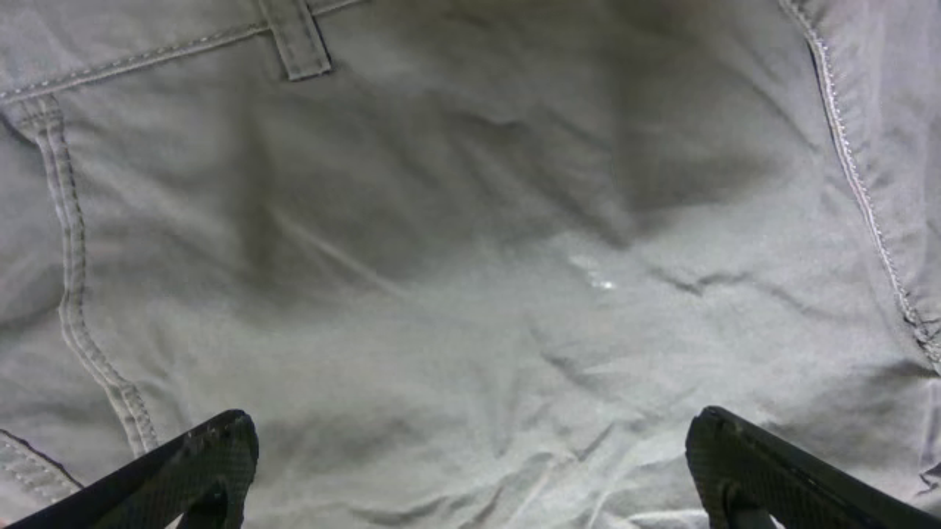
Up-down offset from the TCP line to the waistband, per the wrist camera? In cm, please. Move 7.0 cm up.
The grey cloth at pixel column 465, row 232: how do the jaws need to move on all three axes to get there? In cm, please. It's 0.2 cm to the left, 1.7 cm up and 6.5 cm forward.
Estimate how far the waistband sits to the left or right of the gripper tips. In cm, please. My estimate is 9.9 cm to the left.
What advance is still needed to bring the fingertips level with the waistband? In cm, please. 5.9 cm in the pointing direction.
